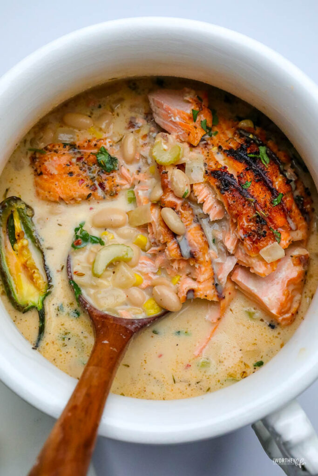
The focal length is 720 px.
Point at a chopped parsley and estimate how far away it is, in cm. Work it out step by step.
Position in the image: (84, 237)
Edge pixels: (74, 235), (104, 243)
Size in pixels = √((104 − 74)² + (243 − 235)²) = 31 px
Actual size ≈ 1.4 cm
Depth = focal length × actual size ÷ size in pixels = 720 × 1.4 ÷ 31 = 32.5 cm
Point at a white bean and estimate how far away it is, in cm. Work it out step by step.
Position in the image: (110, 218)
Edge pixels: (91, 220), (126, 217)
Size in pixels = √((126 − 91)² + (220 − 217)²) = 35 px
Actual size ≈ 1.6 cm
Depth = focal length × actual size ÷ size in pixels = 720 × 1.6 ÷ 35 = 32.9 cm
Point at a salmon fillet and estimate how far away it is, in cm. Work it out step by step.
Position in the image: (190, 245)
Edge pixels: (167, 167), (206, 298)
Size in pixels = √((206 − 167)² + (298 − 167)²) = 137 px
Actual size ≈ 6.2 cm
Depth = focal length × actual size ÷ size in pixels = 720 × 6.2 ÷ 137 = 32.6 cm
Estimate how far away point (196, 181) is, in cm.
32.4
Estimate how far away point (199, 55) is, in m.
0.306
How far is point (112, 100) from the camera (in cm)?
33.9
